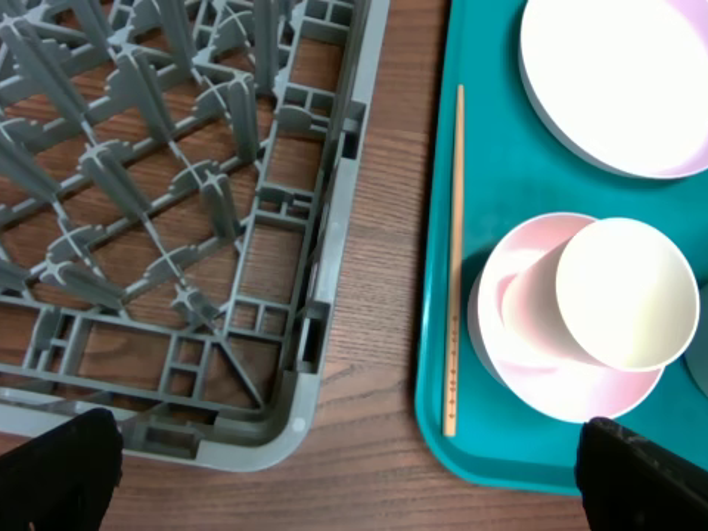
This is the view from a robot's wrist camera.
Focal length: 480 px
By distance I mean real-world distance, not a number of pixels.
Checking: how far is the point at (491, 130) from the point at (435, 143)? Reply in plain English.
The point at (491, 130) and the point at (435, 143) sit about 5.0 centimetres from each other.
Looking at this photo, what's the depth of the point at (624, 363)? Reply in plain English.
The z-distance from the camera to the point at (624, 363) is 22.4 centimetres.
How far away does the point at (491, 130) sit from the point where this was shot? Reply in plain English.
Seen from the camera, the point at (491, 130) lies at a depth of 34.3 centimetres.
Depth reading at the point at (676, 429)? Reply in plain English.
The point at (676, 429) has a depth from the camera of 31.9 centimetres.
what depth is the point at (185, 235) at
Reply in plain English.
The distance between the lens and the point at (185, 235) is 29.1 centimetres.
